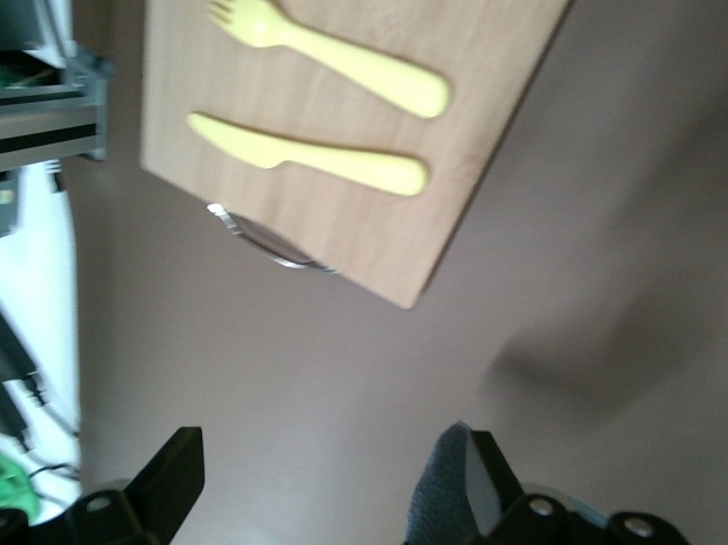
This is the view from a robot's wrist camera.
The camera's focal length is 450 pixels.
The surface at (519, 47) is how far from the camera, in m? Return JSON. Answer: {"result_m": 0.225}
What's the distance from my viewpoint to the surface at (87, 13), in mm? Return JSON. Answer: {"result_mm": 332}
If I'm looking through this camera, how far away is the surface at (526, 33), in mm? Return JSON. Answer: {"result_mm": 222}
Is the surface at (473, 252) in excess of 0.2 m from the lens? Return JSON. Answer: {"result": true}
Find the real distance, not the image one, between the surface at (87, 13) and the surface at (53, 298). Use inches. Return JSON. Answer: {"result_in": 13.1}
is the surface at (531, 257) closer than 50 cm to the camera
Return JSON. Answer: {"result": true}
